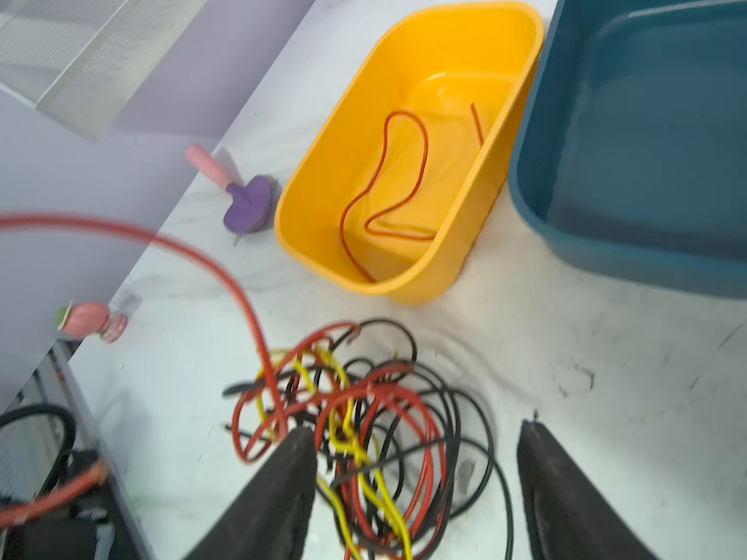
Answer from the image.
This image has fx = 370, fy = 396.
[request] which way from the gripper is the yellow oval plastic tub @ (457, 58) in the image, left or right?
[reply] right
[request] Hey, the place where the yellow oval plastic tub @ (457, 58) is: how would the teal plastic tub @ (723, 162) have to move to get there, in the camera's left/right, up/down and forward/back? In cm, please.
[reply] left by 15.3, then up by 11.7, then forward by 12.5
